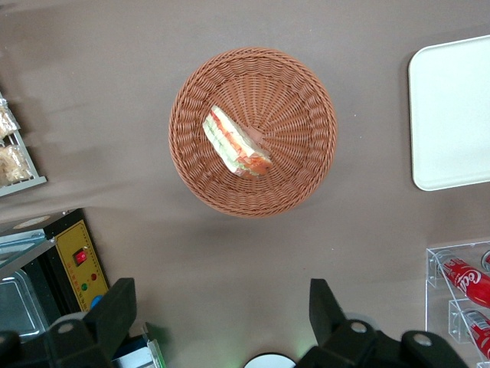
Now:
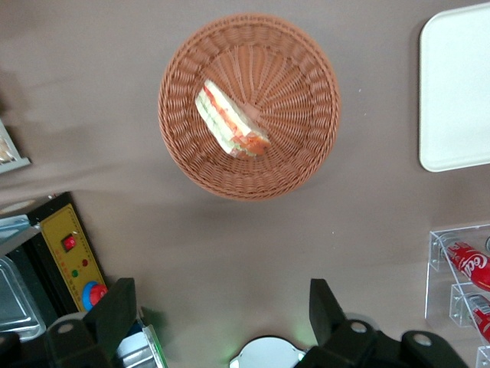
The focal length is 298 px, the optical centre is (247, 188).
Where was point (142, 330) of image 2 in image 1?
[147, 345]
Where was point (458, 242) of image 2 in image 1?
[453, 259]
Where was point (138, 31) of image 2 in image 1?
[152, 62]
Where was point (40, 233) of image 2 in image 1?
[54, 247]
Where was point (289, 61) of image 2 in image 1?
[289, 89]
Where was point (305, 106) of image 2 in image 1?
[304, 130]
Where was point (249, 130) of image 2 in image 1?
[253, 151]
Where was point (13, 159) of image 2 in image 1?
[32, 177]
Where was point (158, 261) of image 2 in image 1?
[163, 276]
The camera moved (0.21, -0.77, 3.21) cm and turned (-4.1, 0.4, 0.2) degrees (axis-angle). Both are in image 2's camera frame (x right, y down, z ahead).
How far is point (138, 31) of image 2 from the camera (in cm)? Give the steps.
Same point in image 1: (152, 62)
Lens distortion: small
With the camera's turn undone = (152, 62) rotated by (4.1, -0.4, -0.2) degrees = (146, 36)
Disparity in x = 146 − 138 = 8 px, too small to triangulate
Estimated depth ≈ 49.2 cm
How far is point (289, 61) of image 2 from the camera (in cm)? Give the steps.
Same point in image 1: (289, 89)
Lens distortion: small
With the camera's turn undone = (289, 89) rotated by (4.1, -0.4, -0.2) degrees = (288, 65)
Disparity in y = 65 − 61 = 4 px, too small to triangulate
Estimated depth ≈ 49.1 cm
